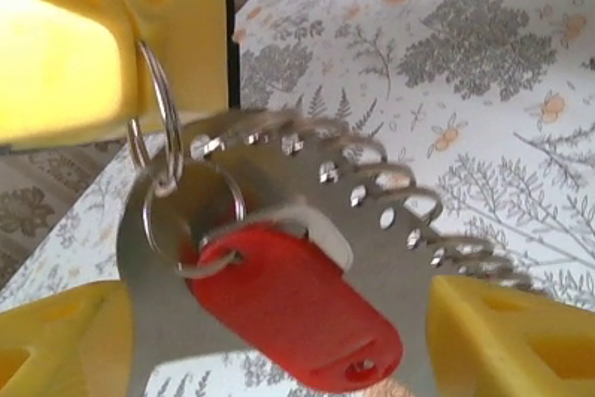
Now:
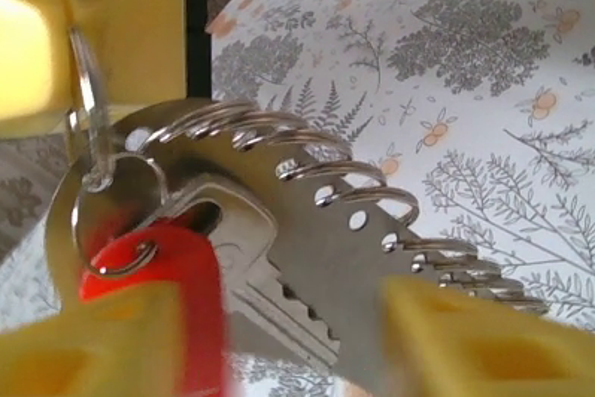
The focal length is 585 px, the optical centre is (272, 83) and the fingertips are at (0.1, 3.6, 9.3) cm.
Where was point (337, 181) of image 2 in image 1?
[370, 182]
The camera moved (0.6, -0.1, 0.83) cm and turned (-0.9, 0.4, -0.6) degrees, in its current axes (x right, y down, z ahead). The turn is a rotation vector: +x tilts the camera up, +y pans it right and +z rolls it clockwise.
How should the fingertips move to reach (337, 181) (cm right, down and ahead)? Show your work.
Match in image 1: (370, 182)
Lens distortion: small
Without the rotation = (370, 182) rotated by (0.9, -0.4, 0.6) degrees = (365, 173)
Disparity in x = 365 − 337 = 28 px
Pixels from centre = 365 − 272 = 93 px
Depth = (focal length × move right − pixels from centre × move ahead) / disparity = (585 × 0.6 − 93 × 0.83) / 28 = (351 − 77.19) / 28 = 273.81 / 28 = 9.8 cm
Right of the camera = (x − centre x) × depth / focal length = (337 − 272) × 9.8 / 585 = 1.1 cm
Down from the camera = (y − centre y) × depth / focal length = (181 − 83) × 9.8 / 585 = 1.6 cm
From the fingertips = (right, down, depth) − fingertips = (1.1, 1.6, 9.8) − (0.1, 3.6, 9.3) = (1.0, -2.0, 0.5) cm
Between the fingers? maybe
